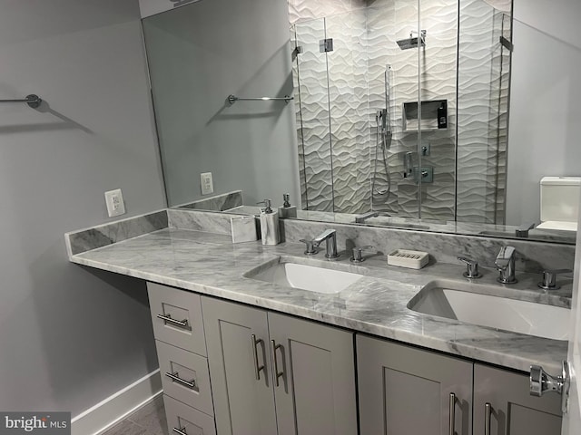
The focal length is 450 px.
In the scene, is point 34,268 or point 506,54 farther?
point 34,268

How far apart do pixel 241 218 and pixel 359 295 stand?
0.81 m

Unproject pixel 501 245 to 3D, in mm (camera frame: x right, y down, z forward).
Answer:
(664, 87, 1427)

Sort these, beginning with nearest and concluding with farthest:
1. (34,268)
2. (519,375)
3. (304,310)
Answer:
(519,375)
(304,310)
(34,268)

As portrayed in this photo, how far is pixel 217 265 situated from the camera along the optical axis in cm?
168

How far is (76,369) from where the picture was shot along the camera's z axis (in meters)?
2.03

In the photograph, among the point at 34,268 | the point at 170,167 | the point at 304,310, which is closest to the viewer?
the point at 304,310

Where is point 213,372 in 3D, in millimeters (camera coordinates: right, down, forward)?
(-269, 542, 1588)

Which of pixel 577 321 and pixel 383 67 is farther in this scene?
pixel 383 67

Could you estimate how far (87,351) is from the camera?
207 cm

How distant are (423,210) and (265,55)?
0.92 metres

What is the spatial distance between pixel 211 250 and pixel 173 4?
3.78 ft

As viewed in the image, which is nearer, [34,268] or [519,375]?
[519,375]

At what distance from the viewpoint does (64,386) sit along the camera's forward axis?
1992 millimetres

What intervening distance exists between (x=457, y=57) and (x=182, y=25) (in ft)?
4.30

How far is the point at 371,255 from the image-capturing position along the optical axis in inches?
66.3

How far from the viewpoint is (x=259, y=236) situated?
2023 mm

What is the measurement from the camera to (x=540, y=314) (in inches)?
48.4

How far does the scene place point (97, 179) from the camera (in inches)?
80.6

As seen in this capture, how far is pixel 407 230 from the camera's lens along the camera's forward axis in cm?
162

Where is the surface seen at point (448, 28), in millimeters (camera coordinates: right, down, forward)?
(503, -605, 1448)

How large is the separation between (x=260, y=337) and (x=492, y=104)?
1.02 meters

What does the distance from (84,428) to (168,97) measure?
1601 millimetres
